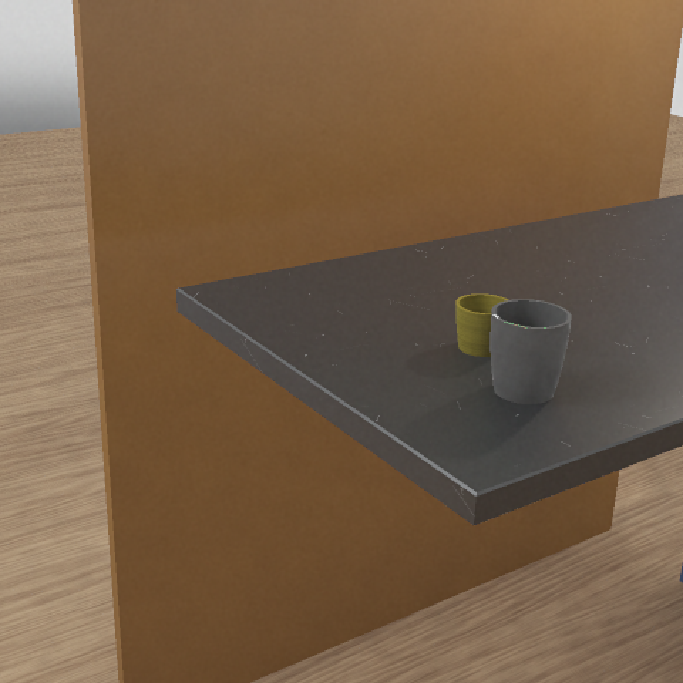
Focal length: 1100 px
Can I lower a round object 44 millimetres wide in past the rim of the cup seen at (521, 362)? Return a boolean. True
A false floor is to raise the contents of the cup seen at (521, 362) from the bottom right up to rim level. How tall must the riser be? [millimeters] 72 millimetres.
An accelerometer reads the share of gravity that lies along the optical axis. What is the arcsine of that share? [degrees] 23°.
